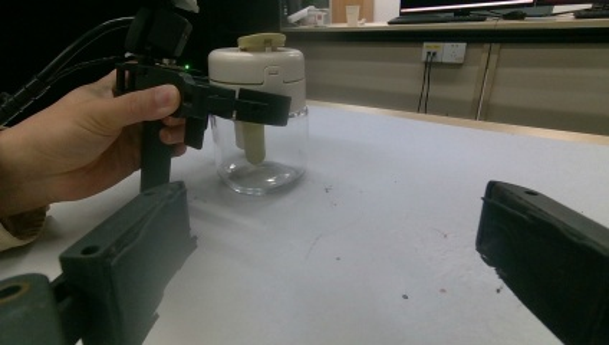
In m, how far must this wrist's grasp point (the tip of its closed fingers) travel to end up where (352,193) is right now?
0.162

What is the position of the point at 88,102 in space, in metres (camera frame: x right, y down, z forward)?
(-0.141, -0.045, 0.203)

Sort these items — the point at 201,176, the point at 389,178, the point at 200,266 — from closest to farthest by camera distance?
the point at 200,266, the point at 389,178, the point at 201,176

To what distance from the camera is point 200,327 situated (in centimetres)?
16.2

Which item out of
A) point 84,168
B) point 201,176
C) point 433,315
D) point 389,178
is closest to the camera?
point 433,315

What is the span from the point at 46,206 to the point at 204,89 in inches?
6.62

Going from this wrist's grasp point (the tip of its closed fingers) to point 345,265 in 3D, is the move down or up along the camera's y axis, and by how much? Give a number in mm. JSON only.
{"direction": "down", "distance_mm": 52}

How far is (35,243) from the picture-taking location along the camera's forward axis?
0.234 meters

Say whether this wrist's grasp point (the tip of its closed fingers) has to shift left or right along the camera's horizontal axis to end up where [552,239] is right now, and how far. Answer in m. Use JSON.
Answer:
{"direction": "right", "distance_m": 0.046}

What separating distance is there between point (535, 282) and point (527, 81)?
147.4 centimetres

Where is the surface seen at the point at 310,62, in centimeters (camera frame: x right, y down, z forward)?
(3.7, -58.3, 166.1)

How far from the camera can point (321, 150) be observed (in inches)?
14.07

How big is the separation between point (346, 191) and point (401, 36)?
134.4 cm

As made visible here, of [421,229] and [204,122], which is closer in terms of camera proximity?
[421,229]

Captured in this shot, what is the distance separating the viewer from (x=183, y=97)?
0.203 m

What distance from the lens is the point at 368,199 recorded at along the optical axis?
26.1 cm

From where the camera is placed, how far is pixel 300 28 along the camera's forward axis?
5.356 ft

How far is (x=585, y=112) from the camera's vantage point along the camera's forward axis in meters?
1.157

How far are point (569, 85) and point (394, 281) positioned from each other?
1.406 metres

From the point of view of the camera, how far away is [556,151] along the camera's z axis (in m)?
0.320

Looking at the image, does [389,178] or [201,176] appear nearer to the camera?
[389,178]

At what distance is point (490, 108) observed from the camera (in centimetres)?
133.8

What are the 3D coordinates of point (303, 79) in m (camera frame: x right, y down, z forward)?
(0.000, -0.077, 0.261)

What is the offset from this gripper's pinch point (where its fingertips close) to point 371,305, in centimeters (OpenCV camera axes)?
(2.7, 6.5, 5.6)

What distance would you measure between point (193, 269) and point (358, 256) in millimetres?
106

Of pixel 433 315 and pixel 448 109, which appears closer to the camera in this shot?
pixel 433 315

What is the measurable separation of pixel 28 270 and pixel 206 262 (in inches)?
4.78
